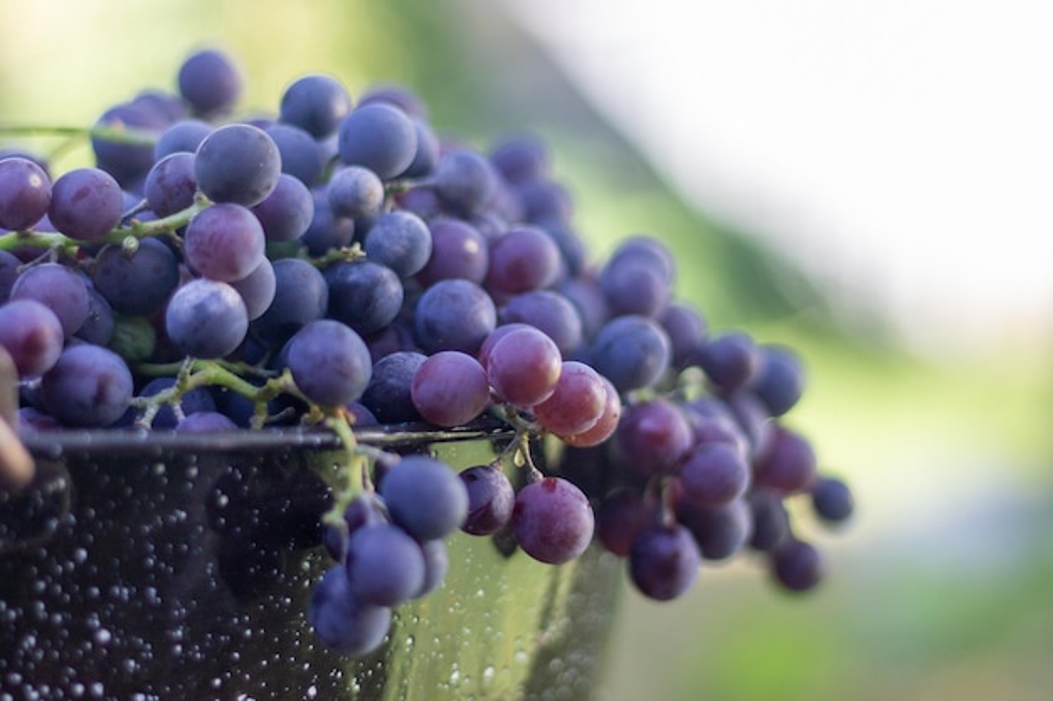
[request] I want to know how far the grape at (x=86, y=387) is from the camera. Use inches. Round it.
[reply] 11 in.
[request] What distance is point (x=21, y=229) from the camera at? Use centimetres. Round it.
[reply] 32 cm.
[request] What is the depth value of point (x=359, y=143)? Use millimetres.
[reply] 350 mm.
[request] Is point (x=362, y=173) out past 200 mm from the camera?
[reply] Yep.
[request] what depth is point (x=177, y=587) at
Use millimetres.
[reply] 289 mm.
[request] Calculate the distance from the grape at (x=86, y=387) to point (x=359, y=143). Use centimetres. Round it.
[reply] 9 cm.
